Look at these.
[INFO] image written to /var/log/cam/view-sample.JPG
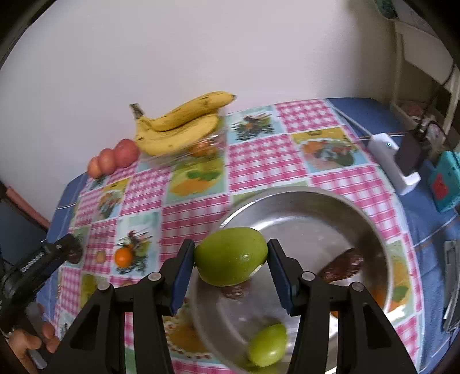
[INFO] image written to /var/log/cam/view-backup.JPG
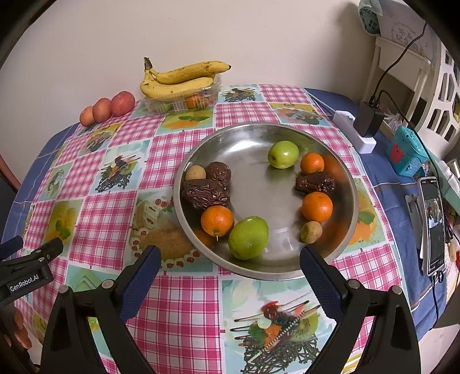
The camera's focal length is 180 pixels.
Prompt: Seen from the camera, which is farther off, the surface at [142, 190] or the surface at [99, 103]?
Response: The surface at [99, 103].

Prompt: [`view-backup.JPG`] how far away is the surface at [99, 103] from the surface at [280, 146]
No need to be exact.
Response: 53 centimeters.

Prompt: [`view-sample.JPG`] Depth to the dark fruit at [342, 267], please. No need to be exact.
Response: 15 centimeters.

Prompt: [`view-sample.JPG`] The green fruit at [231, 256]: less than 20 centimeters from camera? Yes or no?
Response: Yes.

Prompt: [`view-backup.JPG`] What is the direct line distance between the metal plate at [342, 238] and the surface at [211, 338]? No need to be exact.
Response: 17 centimeters.

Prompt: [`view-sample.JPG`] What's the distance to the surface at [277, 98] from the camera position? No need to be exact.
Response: 37 centimeters.

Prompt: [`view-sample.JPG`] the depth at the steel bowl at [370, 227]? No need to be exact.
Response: 15 centimeters.

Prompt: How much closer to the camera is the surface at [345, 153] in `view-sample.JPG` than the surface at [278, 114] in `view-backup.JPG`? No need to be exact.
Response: 8 centimeters.

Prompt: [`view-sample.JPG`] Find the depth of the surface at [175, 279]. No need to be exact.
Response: 8 centimeters.

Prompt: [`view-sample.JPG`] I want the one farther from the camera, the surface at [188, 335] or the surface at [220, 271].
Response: The surface at [188, 335].

